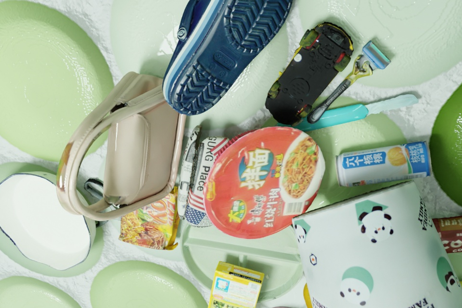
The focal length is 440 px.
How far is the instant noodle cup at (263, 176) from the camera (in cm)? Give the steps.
Edges: (205, 181), (321, 181)
True size across the view ≈ 17.6 cm
Size in the image = 321 − 205 = 116 px
Depth = focal length × true size ÷ size in the image = 440 × 17.6 ÷ 116 = 66.8 cm
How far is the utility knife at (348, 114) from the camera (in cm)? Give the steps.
Edges: (292, 127), (418, 99)
True size across the view ≈ 19.1 cm
Size in the image = √((418 − 292)² + (127 − 99)²) = 129 px
Depth = focal length × true size ÷ size in the image = 440 × 19.1 ÷ 129 = 65.1 cm
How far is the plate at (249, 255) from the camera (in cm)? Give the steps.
Edges: (185, 261), (301, 265)
True size across the view ≈ 21.2 cm
Size in the image = √((301 − 185)² + (265 − 261)²) = 116 px
Depth = focal length × true size ÷ size in the image = 440 × 21.2 ÷ 116 = 80.4 cm
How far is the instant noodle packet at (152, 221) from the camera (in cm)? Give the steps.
Edges: (175, 186), (175, 247)
True size across the view ≈ 10.7 cm
Size in the image = 247 − 186 = 61 px
Depth = focal length × true size ÷ size in the image = 440 × 10.7 ÷ 61 = 77.2 cm
